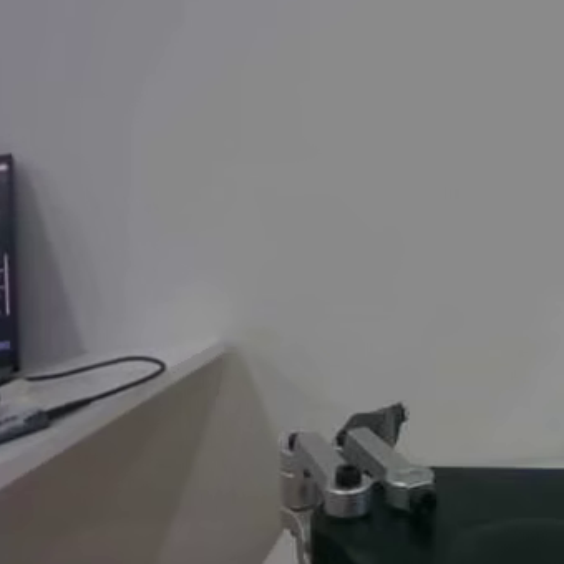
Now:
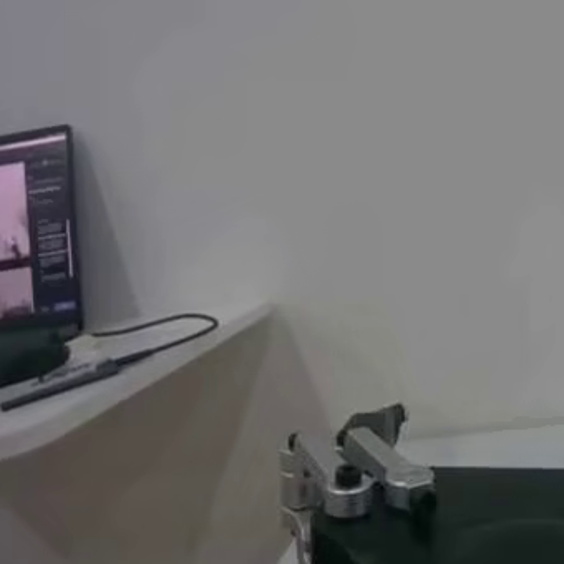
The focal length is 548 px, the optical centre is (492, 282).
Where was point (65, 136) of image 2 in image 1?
[6, 167]
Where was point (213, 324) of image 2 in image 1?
[160, 367]
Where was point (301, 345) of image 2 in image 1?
[256, 385]
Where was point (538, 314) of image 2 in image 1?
[501, 351]
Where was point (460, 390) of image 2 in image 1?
[422, 430]
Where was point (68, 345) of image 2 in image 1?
out of view
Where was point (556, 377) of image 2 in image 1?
[520, 415]
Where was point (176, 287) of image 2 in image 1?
[124, 325]
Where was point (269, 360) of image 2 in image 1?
[223, 400]
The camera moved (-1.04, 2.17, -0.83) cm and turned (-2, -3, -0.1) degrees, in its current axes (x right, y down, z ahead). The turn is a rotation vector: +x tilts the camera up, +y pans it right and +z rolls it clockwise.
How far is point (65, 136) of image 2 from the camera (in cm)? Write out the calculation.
In image 1: (6, 167)
Lens distortion: too large to triangulate
Estimated depth ~ 69.5 cm
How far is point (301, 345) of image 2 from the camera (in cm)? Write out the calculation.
In image 1: (256, 385)
Lens distortion: small
With the camera's turn undone = (256, 385) rotated by (2, 3, 0.1) degrees = (290, 363)
Parallax in y = 363 - 345 = 18 px
Pixels from centre = 363 - 282 = 81 px
Depth = (focal length * move down - pixels from centre * move ahead) / parallax = (548 * 2.17 - 81 * (-0.83)) / 18 = (1189.16 - (-67.23)) / 18 = 1256.39 / 18 = 69.8 cm
